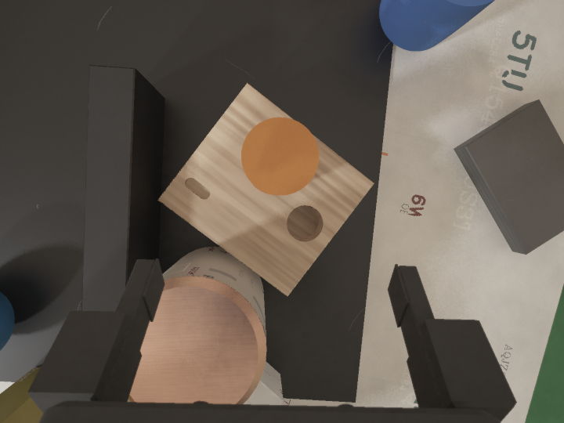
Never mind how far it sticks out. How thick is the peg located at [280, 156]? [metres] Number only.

0.04

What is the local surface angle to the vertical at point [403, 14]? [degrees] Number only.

1

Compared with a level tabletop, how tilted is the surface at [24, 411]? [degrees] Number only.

90

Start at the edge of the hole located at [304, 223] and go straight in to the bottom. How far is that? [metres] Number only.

0.02

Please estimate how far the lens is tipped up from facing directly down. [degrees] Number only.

4

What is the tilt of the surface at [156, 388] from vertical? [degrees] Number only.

90

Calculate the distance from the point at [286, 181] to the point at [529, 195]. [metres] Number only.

0.21

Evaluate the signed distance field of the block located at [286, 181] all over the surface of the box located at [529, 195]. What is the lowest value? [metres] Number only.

0.08

